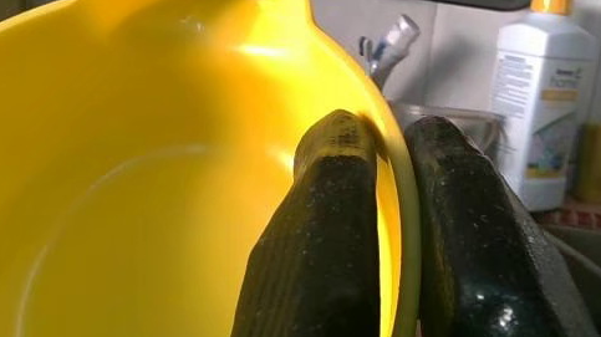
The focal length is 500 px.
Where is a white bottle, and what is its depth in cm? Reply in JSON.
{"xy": [545, 52], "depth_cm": 47.2}
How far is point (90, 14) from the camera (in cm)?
12.5
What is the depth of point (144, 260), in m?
0.136
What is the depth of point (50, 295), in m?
0.132
